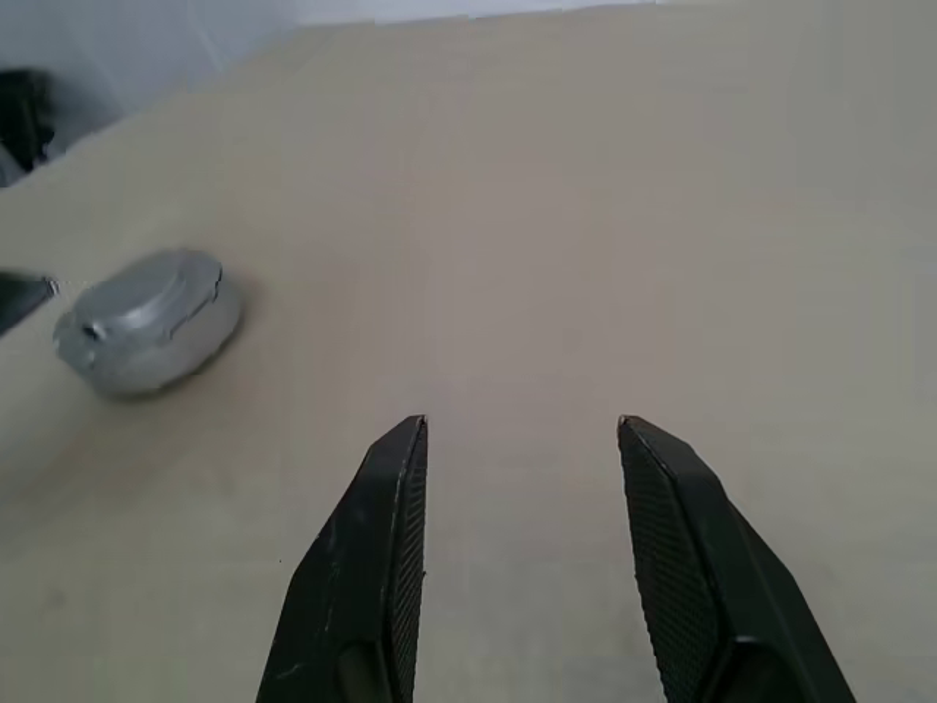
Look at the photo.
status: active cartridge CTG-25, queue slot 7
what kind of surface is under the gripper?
a plain, light beige surface
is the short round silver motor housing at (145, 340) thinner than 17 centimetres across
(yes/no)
yes
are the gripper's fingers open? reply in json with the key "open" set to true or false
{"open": true}
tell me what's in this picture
a black two-fingered gripper is open over a plain beige surface, with a rounded silver-grey object off to the left and some dark things at the left edge.
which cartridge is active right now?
the active cartridge is CTG-25.
